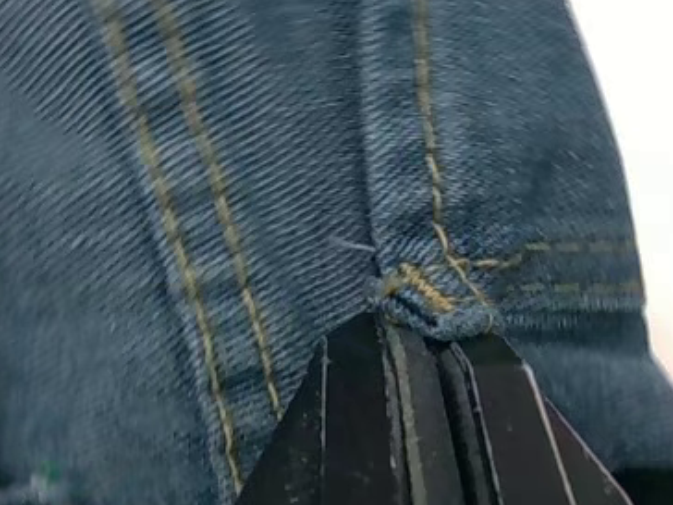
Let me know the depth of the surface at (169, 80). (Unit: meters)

I'd say 0.101 m.

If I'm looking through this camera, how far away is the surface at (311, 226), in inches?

Depth: 3.9 in.

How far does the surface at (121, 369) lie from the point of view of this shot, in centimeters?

It's roughly 9.5 cm from the lens.

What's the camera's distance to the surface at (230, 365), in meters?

Its depth is about 0.094 m.

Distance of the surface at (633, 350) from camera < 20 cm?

yes

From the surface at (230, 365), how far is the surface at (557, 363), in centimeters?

Just about 4.4 cm.

